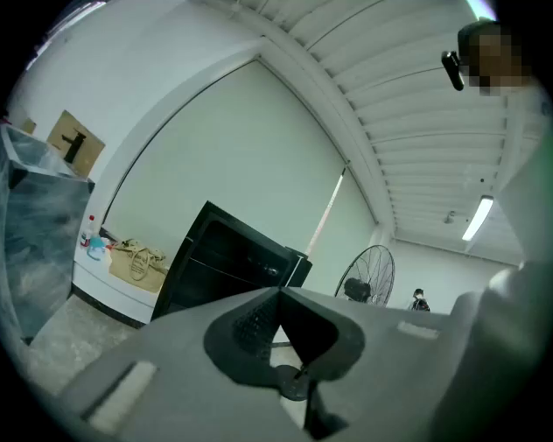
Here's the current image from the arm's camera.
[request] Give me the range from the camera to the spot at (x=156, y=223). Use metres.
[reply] 0.679
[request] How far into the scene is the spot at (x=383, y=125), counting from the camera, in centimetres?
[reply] 102.7
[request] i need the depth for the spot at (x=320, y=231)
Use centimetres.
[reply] 142.8
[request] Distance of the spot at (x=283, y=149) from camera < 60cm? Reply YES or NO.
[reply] NO
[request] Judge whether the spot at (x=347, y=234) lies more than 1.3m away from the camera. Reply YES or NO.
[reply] YES
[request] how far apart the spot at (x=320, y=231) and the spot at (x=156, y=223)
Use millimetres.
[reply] 1476
